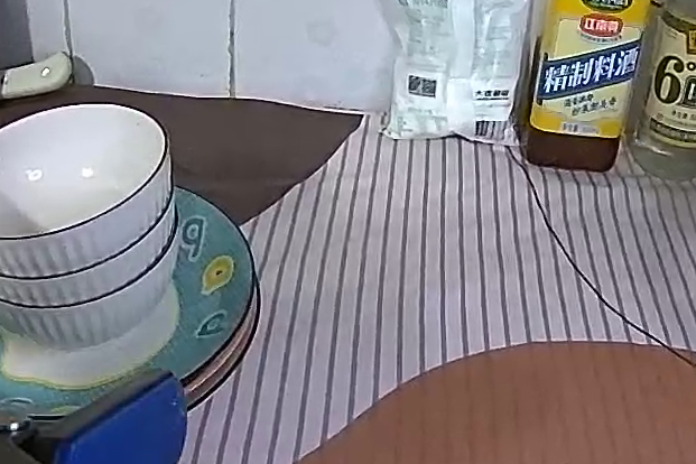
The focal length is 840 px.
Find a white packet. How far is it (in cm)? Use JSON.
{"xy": [455, 15], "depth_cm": 64.1}
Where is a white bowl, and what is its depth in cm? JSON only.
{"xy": [57, 192], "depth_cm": 41.7}
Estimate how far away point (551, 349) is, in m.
0.494
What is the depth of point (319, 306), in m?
0.503
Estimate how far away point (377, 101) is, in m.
0.712
